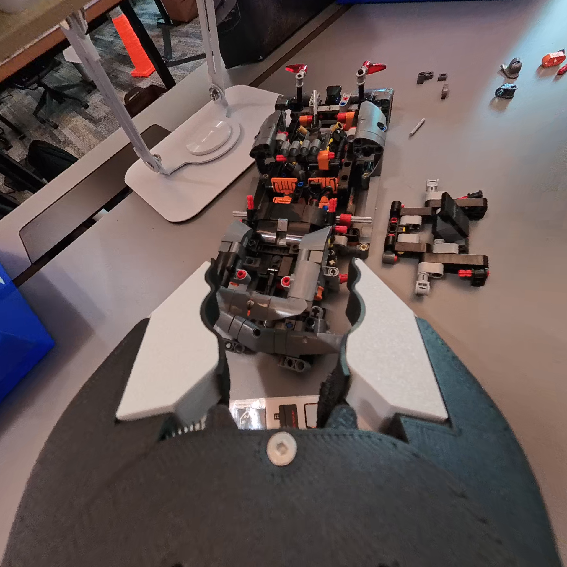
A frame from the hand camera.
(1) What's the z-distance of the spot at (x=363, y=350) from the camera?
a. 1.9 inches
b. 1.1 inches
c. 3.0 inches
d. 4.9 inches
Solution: c. 3.0 inches
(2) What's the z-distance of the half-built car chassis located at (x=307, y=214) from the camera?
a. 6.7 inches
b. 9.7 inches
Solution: a. 6.7 inches
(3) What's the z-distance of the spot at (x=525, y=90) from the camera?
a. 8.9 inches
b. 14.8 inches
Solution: a. 8.9 inches
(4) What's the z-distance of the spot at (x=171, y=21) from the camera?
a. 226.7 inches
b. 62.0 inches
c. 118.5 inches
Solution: c. 118.5 inches
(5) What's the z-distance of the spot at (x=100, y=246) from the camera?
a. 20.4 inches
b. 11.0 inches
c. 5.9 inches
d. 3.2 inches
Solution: b. 11.0 inches
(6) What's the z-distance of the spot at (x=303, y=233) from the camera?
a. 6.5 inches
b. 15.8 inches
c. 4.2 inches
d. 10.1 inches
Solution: a. 6.5 inches
